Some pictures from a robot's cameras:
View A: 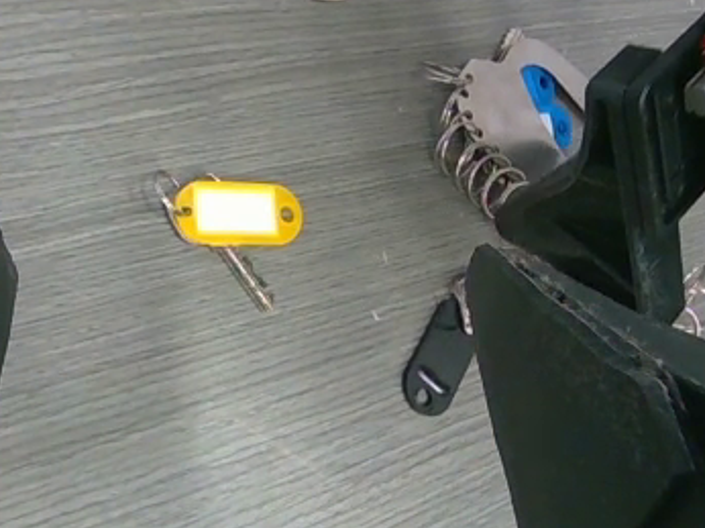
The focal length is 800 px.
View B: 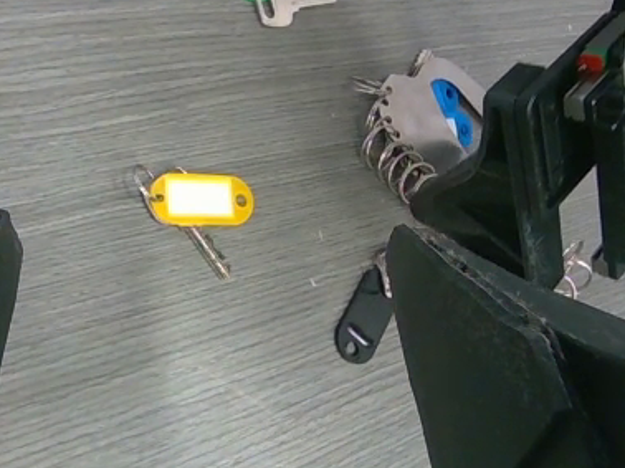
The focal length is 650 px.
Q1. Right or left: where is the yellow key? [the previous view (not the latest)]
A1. left

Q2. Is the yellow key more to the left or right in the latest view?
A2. left

